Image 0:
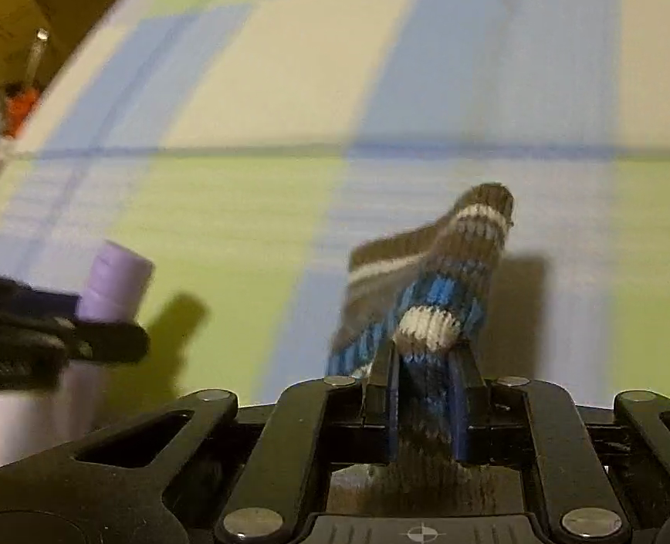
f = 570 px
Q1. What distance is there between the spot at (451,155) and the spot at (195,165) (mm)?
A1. 162 mm

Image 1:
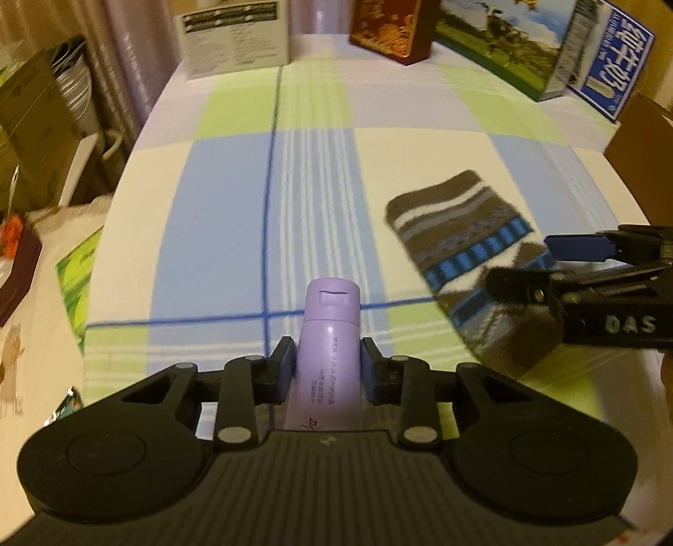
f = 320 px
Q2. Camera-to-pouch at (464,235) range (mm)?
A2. 189 mm

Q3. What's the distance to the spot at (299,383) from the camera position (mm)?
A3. 132 mm

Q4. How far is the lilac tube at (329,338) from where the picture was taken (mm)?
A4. 139 mm

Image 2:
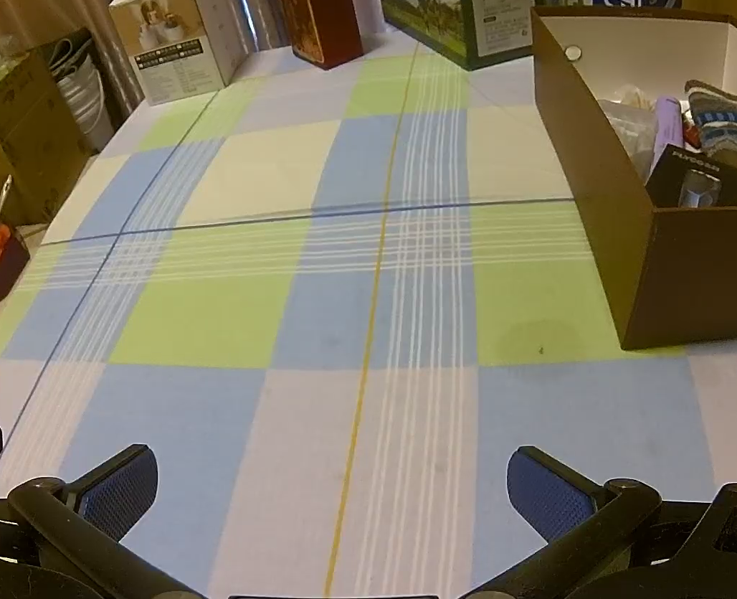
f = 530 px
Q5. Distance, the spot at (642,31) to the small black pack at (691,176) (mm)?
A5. 213 mm

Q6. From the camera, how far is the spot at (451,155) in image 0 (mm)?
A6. 286 mm

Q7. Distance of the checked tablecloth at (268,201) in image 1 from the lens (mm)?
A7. 219 mm

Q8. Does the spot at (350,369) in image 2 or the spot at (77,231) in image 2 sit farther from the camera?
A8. the spot at (77,231) in image 2

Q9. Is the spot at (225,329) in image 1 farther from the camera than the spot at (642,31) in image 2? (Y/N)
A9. N

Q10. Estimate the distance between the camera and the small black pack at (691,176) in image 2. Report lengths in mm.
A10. 368 mm

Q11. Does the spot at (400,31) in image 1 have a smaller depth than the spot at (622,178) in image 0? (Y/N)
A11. N

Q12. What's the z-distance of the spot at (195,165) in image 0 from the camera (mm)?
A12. 353 mm

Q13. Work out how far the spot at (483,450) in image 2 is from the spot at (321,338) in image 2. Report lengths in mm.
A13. 144 mm

